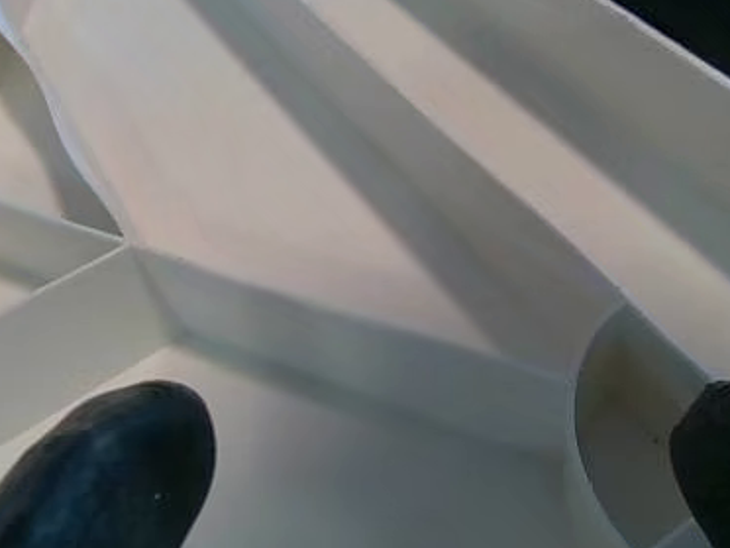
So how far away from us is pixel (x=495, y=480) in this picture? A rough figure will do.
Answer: 12 cm
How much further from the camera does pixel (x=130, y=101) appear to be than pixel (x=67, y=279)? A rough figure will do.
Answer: 6 cm
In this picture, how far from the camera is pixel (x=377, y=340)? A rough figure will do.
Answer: 13 cm
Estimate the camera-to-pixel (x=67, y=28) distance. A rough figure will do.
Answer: 22 cm
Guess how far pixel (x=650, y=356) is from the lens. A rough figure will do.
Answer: 12 cm
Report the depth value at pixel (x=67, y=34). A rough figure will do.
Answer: 22 cm
